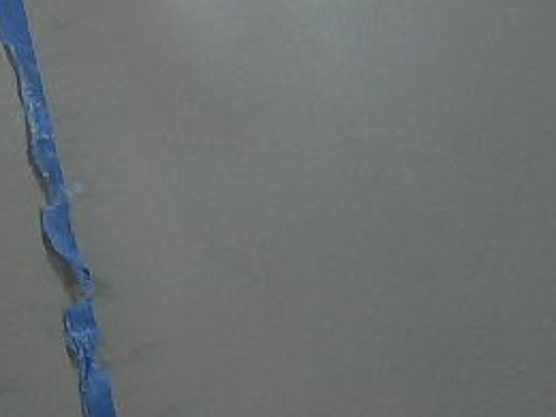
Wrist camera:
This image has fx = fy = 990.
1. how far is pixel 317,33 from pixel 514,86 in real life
Approximately 0.073 m.
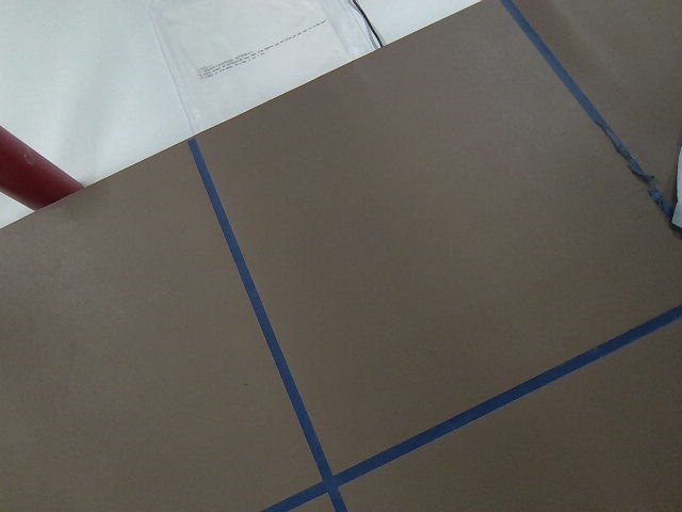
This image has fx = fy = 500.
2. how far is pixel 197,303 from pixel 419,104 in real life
Approximately 0.325 m.
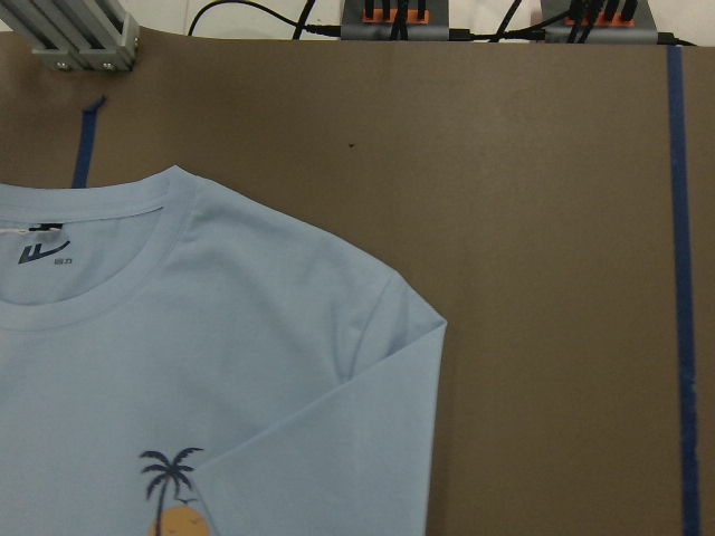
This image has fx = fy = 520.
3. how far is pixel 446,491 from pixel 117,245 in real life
Approximately 0.262 m.
